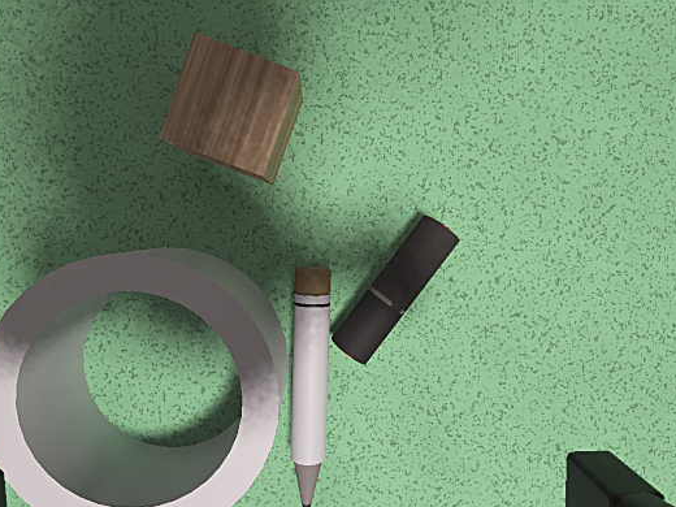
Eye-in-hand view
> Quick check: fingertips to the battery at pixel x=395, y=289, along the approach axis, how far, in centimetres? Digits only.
10.4
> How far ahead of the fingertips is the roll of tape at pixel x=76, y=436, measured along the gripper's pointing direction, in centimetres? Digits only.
9.5
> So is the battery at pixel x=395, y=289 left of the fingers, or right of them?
right
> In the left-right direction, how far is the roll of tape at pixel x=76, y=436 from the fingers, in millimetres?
left: 91
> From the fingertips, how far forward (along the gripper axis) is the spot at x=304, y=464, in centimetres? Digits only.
10.5
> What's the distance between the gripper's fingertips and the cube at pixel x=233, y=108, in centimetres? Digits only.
12.8
